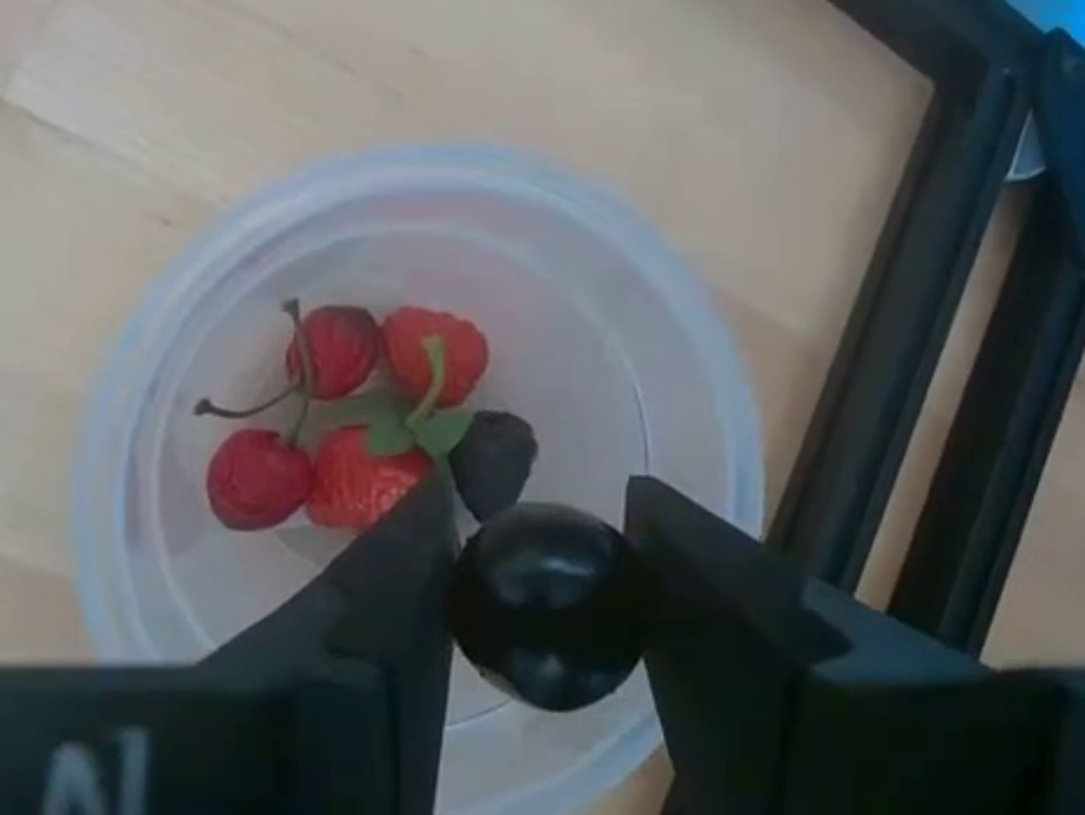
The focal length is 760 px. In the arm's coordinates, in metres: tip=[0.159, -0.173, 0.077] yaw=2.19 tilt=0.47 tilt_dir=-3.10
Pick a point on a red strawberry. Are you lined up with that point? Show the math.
Red strawberry: at (415, 322)
Going straight down, the gripper lands at: (551, 521)
Error right in the picture: about -0.007 m
Error up in the picture: about 0.036 m
Picture right, in the arm's axes = (cos(yaw), sin(yaw)) = (cos(2.19), sin(2.19)) = (-0.580, 0.814)
Picture up, in the arm's axes = (-sin(yaw), cos(yaw)) = (-0.814, -0.580)
Move = error right * picture right + error up * picture up = -0.007 * (-0.580, 0.814) + 0.036 * (-0.814, -0.580) = (-0.025, -0.027) m
Target = tip + move = (0.159, -0.173) + (-0.025, -0.027) = (0.134, -0.200) m
Length of the move = sqrt((-0.025)^2 + (-0.027)^2) = 0.037 m
Lined up (within 0.02 m)? 0.037 >= 0.02, so no
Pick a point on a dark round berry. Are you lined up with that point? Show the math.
Dark round berry: at (555, 592)
Going straight down, the gripper lands at: (551, 521)
Error right in the picture: about -0.007 m
Error up in the picture: about -0.005 m
Picture right, in the arm's axes = (cos(yaw), sin(yaw)) = (cos(2.19), sin(2.19)) = (-0.580, 0.814)
Picture up, in the arm's axes = (-sin(yaw), cos(yaw)) = (-0.814, -0.580)
Move = error right * picture right + error up * picture up = -0.007 * (-0.580, 0.814) + (-0.005) * (-0.814, -0.580) = (0.008, -0.003) m
Target = tip + move = (0.159, -0.173) + (0.008, -0.003) = (0.167, -0.176) m
Length of the move = sqrt(0.008^2 + (-0.003)^2) = 0.009 m
Lined up (within 0.02 m)? 0.009 < 0.02, so yes
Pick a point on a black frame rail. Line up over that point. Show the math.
Black frame rail: at (1016, 73)
Going straight down, the gripper lands at: (551, 521)
Error right in the picture: about 0.179 m
Error up in the picture: about 0.120 m
Picture right, in the arm's axes = (cos(yaw), sin(yaw)) = (cos(2.19), sin(2.19)) = (-0.580, 0.814)
Picture up, in the arm's axes = (-sin(yaw), cos(yaw)) = (-0.814, -0.580)
Move = error right * picture right + error up * picture up = 0.179 * (-0.580, 0.814) + 0.120 * (-0.814, -0.580) = (-0.201, 0.076) m
Target = tip + move = (0.159, -0.173) + (-0.201, 0.076) = (-0.042, -0.097) m
Length of the move = sqrt((-0.201)^2 + 0.076^2) = 0.215 m
Lined up already (within 0.02 m)? 0.215 >= 0.02, so no
